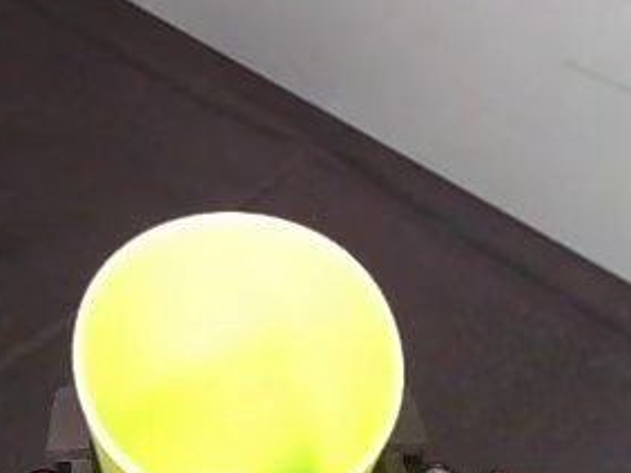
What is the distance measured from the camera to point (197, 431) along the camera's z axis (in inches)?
7.67

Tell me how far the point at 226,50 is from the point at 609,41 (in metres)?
0.40

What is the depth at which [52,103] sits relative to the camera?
473 mm

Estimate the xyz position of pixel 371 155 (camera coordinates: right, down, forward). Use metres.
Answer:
(0.029, -0.045, 0.484)

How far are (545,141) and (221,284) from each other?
59.6 cm

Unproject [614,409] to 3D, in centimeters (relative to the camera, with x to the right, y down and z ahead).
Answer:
(11.8, 6.8, 38.6)

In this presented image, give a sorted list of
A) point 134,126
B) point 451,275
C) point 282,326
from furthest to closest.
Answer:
point 134,126, point 451,275, point 282,326

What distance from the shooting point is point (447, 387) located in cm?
37.9

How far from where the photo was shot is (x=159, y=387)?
0.606 feet

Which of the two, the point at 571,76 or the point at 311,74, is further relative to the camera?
the point at 311,74

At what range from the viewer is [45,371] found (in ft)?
1.13

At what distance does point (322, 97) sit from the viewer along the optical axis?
86.2 centimetres

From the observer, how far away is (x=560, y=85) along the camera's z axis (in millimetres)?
701

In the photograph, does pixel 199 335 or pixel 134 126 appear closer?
pixel 199 335

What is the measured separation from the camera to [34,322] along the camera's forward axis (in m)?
0.36

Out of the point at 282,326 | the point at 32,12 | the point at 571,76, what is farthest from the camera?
the point at 571,76

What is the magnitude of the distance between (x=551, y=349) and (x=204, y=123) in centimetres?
20.9

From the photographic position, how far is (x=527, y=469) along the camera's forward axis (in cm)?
35.7

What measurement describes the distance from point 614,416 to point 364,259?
120mm

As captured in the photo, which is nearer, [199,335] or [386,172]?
[199,335]

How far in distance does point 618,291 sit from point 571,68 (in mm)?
296

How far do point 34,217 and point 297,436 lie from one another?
0.834ft

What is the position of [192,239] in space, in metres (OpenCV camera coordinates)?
(-0.024, 0.001, 0.170)
